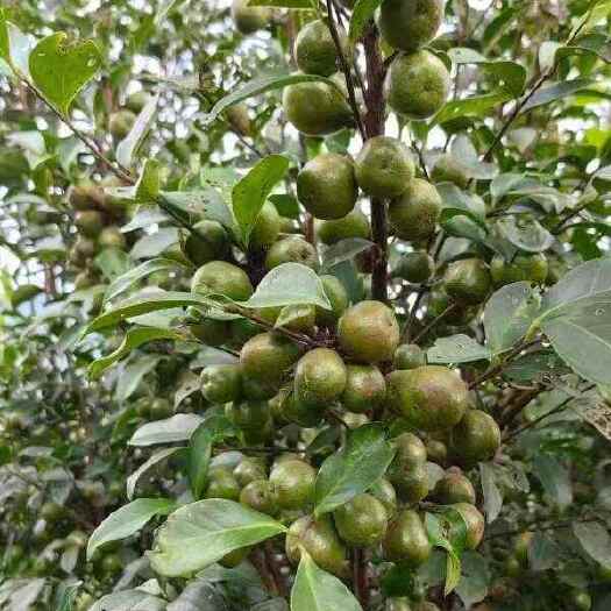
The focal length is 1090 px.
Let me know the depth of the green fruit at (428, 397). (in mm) 528
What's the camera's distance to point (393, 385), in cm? 54.7
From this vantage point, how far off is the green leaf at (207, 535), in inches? 19.9
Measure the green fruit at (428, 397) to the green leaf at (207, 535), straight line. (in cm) 12.4
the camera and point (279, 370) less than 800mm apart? yes
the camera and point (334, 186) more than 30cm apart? yes
